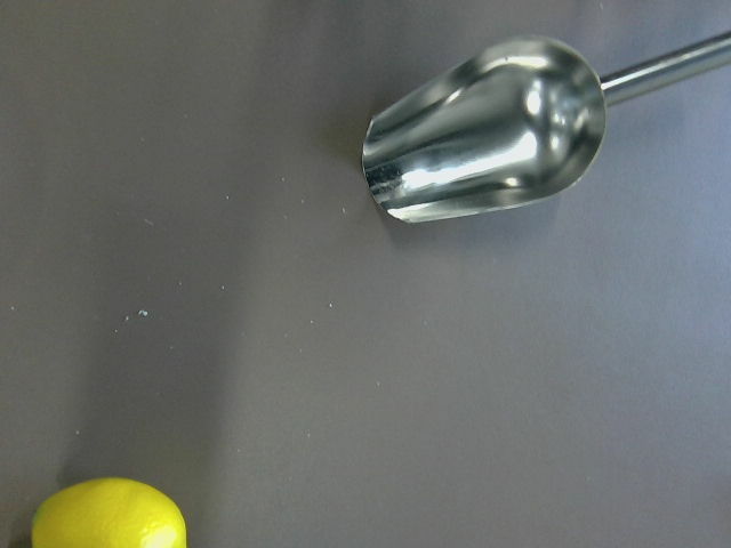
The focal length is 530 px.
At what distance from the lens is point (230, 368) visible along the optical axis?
34.7cm

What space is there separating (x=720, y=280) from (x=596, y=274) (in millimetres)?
95

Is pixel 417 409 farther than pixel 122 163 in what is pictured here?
Yes

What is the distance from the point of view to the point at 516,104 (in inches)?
12.61

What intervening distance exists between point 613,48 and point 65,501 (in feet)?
1.498

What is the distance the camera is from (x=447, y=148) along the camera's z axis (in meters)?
0.327

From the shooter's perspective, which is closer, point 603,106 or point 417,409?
point 603,106

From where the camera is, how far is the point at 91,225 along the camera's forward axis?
1.094 feet

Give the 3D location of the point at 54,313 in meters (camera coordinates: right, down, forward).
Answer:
(-0.198, 0.026, 0.334)

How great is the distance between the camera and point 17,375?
1.093 feet

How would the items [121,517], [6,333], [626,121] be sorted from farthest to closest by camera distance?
[626,121] → [6,333] → [121,517]

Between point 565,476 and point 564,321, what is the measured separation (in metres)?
0.112

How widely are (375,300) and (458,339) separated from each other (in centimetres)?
6.4

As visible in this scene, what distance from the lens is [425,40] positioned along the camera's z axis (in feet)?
1.144

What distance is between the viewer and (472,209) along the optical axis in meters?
0.345

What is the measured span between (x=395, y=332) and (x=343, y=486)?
0.365 feet

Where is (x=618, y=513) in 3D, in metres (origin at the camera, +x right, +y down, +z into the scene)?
(0.183, 0.175, 0.381)

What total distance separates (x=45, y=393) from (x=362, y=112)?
0.896 ft

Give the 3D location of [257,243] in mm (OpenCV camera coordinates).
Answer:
(-71, -19, 345)

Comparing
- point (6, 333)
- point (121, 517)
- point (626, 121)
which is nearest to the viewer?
point (121, 517)

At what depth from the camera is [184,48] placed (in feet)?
1.094

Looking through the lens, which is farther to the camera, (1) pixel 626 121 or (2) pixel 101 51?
(1) pixel 626 121

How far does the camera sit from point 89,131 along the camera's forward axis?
330 mm
